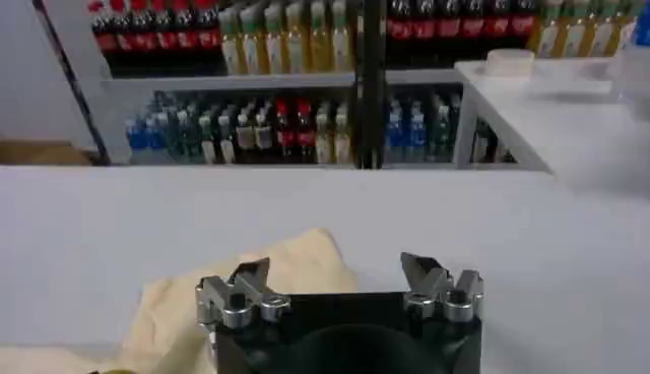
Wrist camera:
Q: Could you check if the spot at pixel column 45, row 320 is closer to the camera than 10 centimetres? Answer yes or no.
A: No
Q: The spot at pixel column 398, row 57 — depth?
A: 105.3 centimetres
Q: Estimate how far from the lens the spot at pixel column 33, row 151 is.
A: 198.6 centimetres
